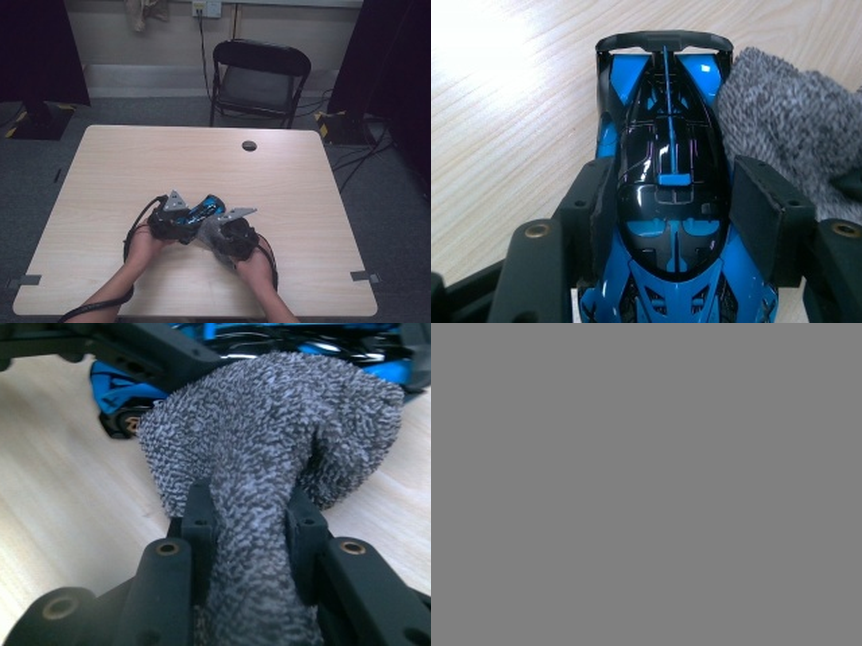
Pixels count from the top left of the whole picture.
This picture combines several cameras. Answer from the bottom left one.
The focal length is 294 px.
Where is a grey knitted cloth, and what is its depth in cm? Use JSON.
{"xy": [268, 437], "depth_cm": 7.2}
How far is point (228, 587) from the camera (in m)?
0.068
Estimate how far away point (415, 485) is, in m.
0.123
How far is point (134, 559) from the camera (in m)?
0.122
